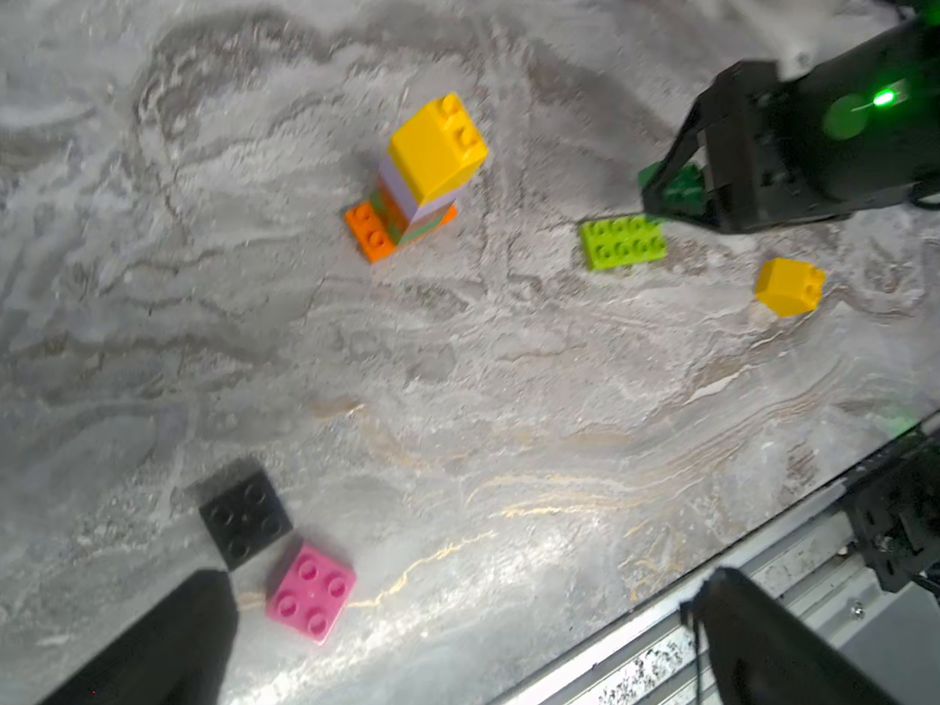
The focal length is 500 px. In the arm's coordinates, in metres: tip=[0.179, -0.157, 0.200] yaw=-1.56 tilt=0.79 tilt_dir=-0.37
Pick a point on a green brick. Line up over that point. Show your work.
Green brick: pixel (623, 242)
Going straight down, the gripper lands at: (345, 504)
Gap right in the picture ≈ 0.181 m
Gap up in the picture ≈ 0.159 m
Picture right, in the arm's axes = (cos(yaw), sin(yaw)) = (cos(-1.56), sin(-1.56)) = (0.011, -1.000)
Picture up, in the arm's axes = (-sin(yaw), cos(yaw)) = (1.000, 0.011)
Move = gap right × picture right + gap up × picture up = 0.181 × (0.011, -1.000) + 0.159 × (1.000, 0.011) = (0.161, -0.179) m
New position = tip + move = (0.179, -0.157) + (0.161, -0.179) = (0.340, -0.336) m
Distance to move = √(0.161² + (-0.179)²) = 0.241 m
Lined up already (within 0.02 m)? 0.241 ≥ 0.02, so no
